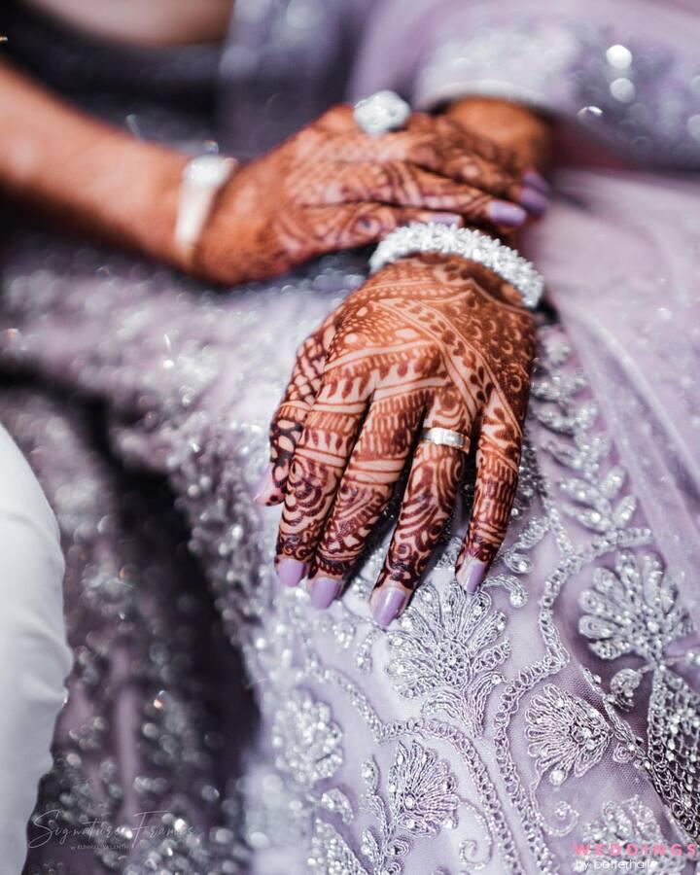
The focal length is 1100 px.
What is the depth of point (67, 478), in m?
0.485
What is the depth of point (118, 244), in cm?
54.7
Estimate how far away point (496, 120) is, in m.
0.521
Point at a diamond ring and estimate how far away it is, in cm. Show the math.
Location: (381, 113)
Opposite edges: (355, 117), (410, 108)
Span in the image = sqrt((410 - 355)^2 + (117 - 108)^2) = 56 px
True span ≈ 2.4 cm
Distance from the camera = focal length * true span / span in the image = 1100 * 2.4 / 56 = 47.1 cm
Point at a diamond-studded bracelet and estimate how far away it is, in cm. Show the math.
Location: (465, 250)
Opposite edges: (387, 234), (541, 275)
Span in the image = sqrt((541 - 387)^2 + (275 - 234)^2) = 159 px
True span ≈ 6.4 cm
Distance from the camera = focal length * true span / span in the image = 1100 * 6.4 / 159 = 44.3 cm
